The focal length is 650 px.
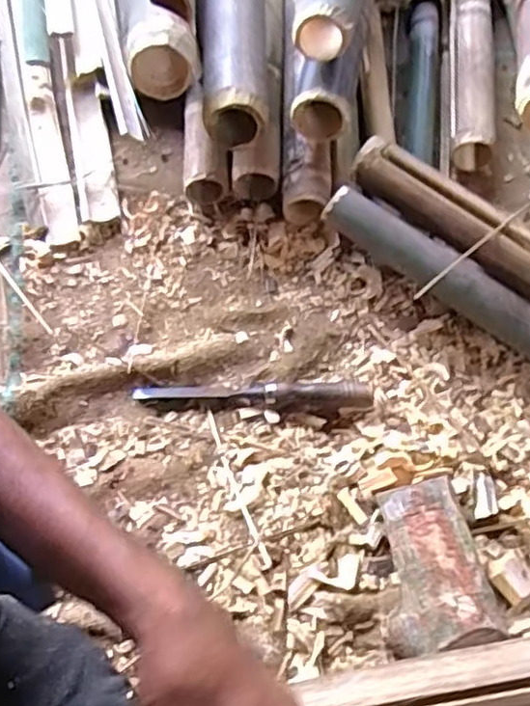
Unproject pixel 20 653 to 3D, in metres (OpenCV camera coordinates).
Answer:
(-0.193, 0.237, 0.494)

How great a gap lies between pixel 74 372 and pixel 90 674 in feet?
0.96

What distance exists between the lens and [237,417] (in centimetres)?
67.1

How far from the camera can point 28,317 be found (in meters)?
0.69

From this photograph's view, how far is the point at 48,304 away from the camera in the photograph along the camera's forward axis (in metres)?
0.70

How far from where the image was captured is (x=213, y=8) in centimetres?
74.9

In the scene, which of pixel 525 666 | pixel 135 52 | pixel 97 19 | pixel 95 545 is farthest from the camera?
pixel 97 19

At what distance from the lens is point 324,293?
0.74m

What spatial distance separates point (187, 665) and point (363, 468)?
367 millimetres

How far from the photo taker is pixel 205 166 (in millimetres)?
729

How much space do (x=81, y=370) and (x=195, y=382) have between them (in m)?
0.12

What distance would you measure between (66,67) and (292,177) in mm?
324

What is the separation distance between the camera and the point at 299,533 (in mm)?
629

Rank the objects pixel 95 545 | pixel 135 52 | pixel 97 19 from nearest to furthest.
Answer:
pixel 95 545 < pixel 135 52 < pixel 97 19

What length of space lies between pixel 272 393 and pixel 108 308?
0.21m

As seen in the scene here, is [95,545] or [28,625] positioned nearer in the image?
[95,545]

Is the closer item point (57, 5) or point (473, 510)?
point (473, 510)

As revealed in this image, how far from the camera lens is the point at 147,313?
28.08 inches

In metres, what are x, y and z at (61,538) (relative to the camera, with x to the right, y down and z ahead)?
(-0.107, 0.098, 0.332)

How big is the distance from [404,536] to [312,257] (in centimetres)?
32.7

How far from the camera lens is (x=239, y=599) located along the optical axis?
601mm

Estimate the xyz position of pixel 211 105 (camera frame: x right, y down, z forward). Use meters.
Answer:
(-0.056, -0.252, 0.667)

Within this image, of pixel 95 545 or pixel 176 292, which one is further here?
pixel 176 292
